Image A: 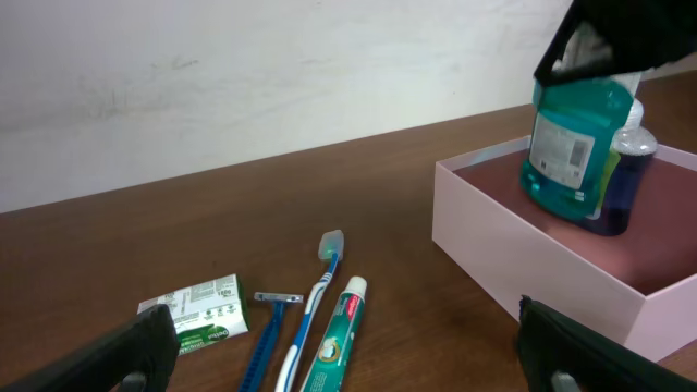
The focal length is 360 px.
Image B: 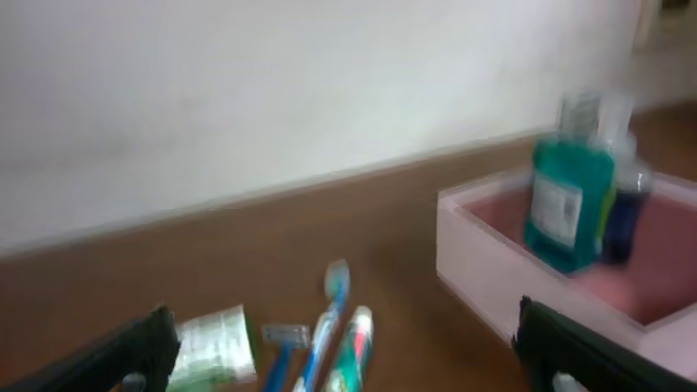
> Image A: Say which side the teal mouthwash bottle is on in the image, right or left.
right
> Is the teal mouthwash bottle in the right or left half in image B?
right
